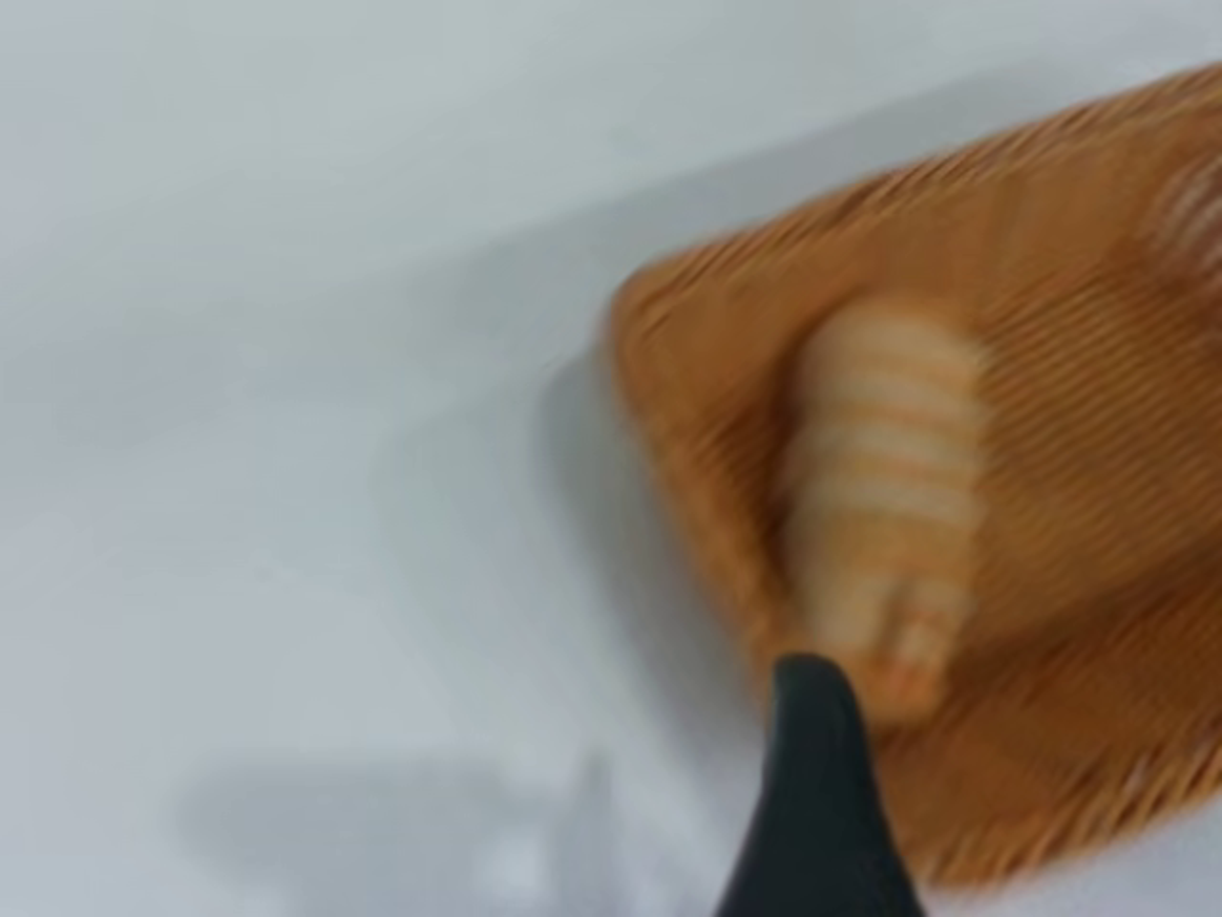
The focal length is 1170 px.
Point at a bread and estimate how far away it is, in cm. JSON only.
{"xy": [884, 488], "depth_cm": 37.5}
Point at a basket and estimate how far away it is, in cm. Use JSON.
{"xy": [1089, 572], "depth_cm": 42.6}
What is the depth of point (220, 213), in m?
0.420
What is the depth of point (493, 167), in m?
0.447
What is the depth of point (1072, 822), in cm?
31.7
